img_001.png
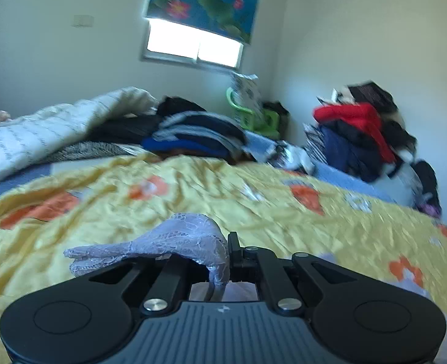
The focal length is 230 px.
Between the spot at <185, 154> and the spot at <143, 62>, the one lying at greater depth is the spot at <143, 62>.
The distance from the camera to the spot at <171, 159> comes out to 0.527 m.
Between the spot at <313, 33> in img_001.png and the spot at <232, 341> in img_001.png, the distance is 2.843 m.
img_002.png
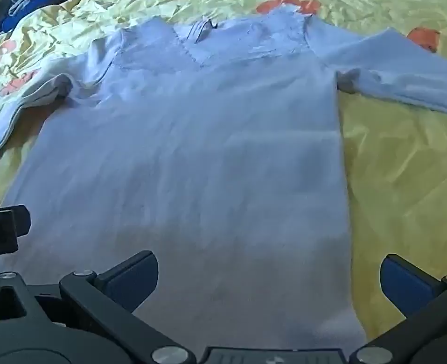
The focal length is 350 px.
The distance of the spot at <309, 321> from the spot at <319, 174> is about 0.103 m.
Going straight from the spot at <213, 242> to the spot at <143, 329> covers 0.145 m.
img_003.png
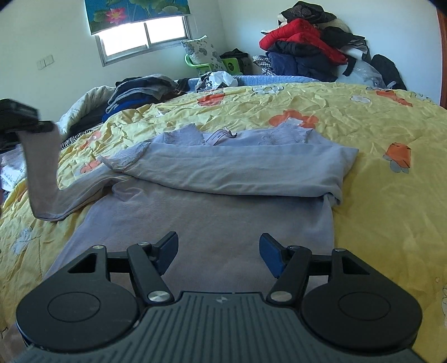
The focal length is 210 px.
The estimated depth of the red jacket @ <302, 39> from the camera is 1.089 m.
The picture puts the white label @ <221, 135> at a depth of 0.342 m.
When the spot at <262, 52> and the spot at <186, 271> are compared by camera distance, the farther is the spot at <262, 52>.
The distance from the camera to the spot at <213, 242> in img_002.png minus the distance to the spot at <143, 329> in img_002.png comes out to 0.144 m.
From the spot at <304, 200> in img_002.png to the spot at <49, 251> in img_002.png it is 0.184 m.
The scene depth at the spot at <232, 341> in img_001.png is 0.047 m.
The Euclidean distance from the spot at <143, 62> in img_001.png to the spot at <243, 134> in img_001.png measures 1.463 m.
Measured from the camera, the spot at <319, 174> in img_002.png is 0.230 m away.
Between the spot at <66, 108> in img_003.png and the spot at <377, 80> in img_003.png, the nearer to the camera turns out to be the spot at <377, 80> in img_003.png.
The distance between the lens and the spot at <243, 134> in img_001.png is 0.700 m.
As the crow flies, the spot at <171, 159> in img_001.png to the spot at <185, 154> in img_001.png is 0.115 m.
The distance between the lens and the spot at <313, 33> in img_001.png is 2.054 m.
